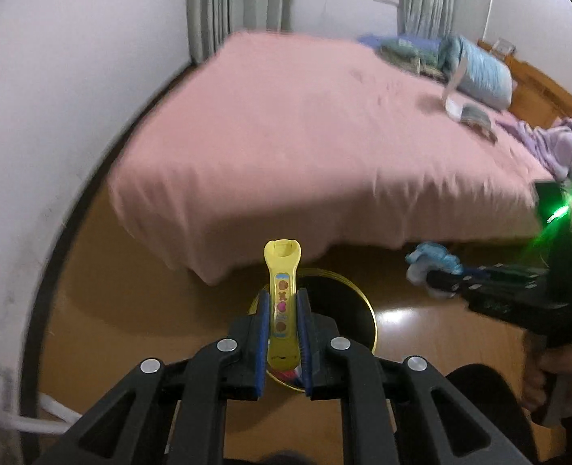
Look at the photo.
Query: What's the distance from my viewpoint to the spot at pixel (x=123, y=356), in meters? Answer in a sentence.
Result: The camera is separated from the spot at pixel (x=123, y=356) by 0.55 meters.
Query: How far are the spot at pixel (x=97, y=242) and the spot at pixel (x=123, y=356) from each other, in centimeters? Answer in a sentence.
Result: A straight line from the spot at pixel (x=97, y=242) to the spot at pixel (x=123, y=356) would be 49 centimeters long.
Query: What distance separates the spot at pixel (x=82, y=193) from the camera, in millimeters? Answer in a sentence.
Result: The depth of the spot at pixel (x=82, y=193) is 808 millimeters.
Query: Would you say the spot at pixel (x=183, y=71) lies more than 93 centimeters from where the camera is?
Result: Yes
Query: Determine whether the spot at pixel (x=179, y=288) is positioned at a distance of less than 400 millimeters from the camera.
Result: No
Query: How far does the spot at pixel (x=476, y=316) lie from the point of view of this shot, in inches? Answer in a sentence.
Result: In camera coordinates, the spot at pixel (x=476, y=316) has a depth of 28 inches.
